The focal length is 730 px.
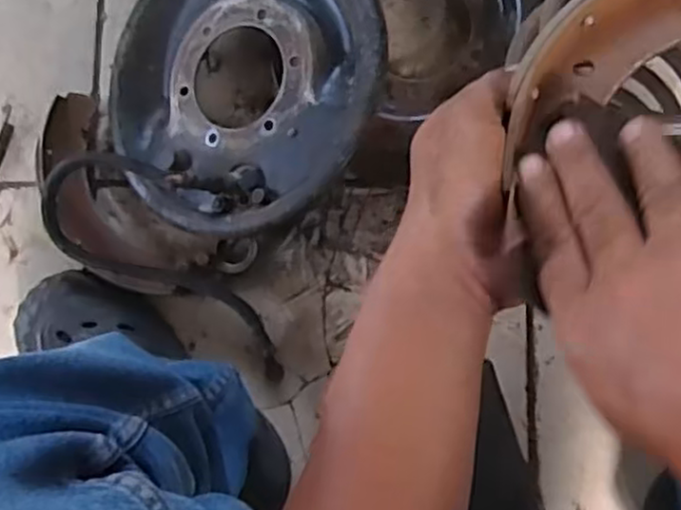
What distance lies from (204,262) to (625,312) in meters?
0.47

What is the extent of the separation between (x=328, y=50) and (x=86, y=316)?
12.16 inches

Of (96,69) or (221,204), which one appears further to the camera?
(96,69)

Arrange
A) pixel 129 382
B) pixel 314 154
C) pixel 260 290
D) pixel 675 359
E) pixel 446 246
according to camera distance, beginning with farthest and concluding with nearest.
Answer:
pixel 260 290 → pixel 314 154 → pixel 129 382 → pixel 446 246 → pixel 675 359

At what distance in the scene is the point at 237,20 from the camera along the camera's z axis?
643mm

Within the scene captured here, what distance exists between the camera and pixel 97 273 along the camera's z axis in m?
0.66

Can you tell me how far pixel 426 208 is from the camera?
0.989 feet

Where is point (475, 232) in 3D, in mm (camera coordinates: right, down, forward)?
(55, -9, 296)

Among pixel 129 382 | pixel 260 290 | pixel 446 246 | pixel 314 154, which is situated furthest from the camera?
pixel 260 290

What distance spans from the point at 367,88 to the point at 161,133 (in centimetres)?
21.3

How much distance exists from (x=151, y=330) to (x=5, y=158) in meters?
0.23

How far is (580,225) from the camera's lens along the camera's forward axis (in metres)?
0.27

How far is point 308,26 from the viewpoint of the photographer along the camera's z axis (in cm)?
60.6

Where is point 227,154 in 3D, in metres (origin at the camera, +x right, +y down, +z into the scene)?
(-0.097, -0.088, 0.635)

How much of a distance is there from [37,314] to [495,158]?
481 mm

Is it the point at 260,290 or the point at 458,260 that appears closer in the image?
the point at 458,260

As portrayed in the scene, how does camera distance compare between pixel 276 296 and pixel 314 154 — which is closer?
pixel 314 154

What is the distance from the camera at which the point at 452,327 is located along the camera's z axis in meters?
0.30

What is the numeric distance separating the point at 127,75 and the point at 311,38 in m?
0.19

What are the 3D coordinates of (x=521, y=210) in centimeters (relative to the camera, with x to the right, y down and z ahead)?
(7.2, -1.8, 28.8)

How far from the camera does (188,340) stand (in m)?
0.68

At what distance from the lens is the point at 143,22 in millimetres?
680

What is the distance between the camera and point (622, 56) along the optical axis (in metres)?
0.32
